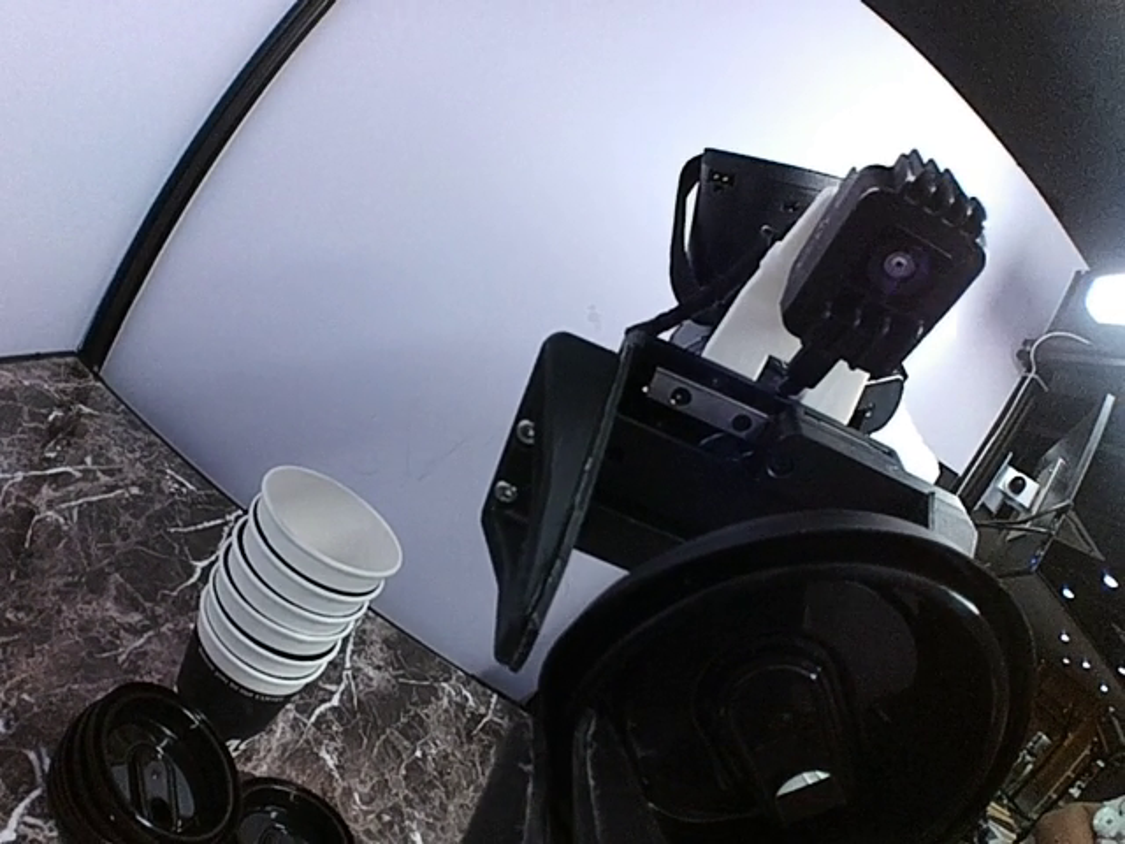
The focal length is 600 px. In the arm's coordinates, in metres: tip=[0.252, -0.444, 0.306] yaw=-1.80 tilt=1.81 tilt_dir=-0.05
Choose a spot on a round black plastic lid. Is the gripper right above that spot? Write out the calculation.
Round black plastic lid: at (283, 813)
Where the gripper would land: (562, 744)
Gap right in the image ≈ -0.014 m
Gap up in the image ≈ 0.186 m (as if seen from straight overhead; perspective puts the point's pixel below the landing spot)
Image right, in the arm's axes = (cos(yaw), sin(yaw)) = (cos(-1.80), sin(-1.80)) = (-0.227, -0.974)
Image up, in the arm's axes = (-sin(yaw), cos(yaw)) = (0.974, -0.227)
Move = gap right × image right + gap up × image up = -0.014 × (-0.227, -0.974) + 0.186 × (0.974, -0.227) = (0.184, -0.029) m
Goal = tip + move = (0.252, -0.444) + (0.184, -0.029) = (0.436, -0.473) m
Length of the move = √(0.184² + (-0.029)²) = 0.186 m
Lined up (within 0.02 m)? 0.186 ≥ 0.02, so no
